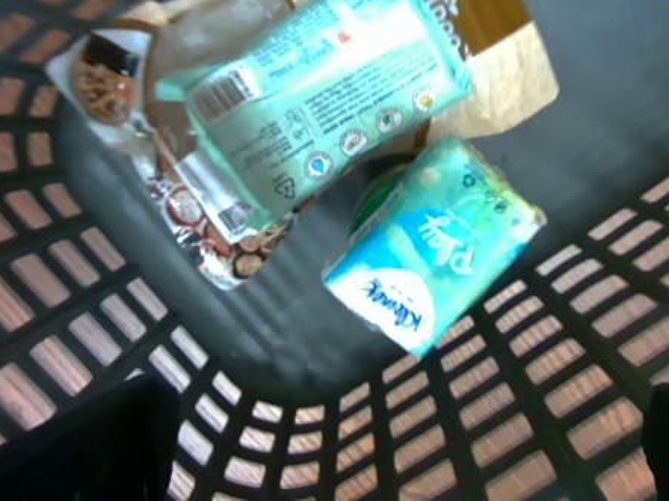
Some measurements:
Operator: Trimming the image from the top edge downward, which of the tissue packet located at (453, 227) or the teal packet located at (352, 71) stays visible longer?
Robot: The tissue packet.
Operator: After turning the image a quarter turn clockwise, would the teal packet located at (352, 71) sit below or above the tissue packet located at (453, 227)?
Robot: Above.
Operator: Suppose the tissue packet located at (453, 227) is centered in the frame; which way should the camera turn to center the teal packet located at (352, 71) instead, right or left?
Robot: Left.
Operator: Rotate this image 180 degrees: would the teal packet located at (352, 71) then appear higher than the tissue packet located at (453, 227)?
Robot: No.
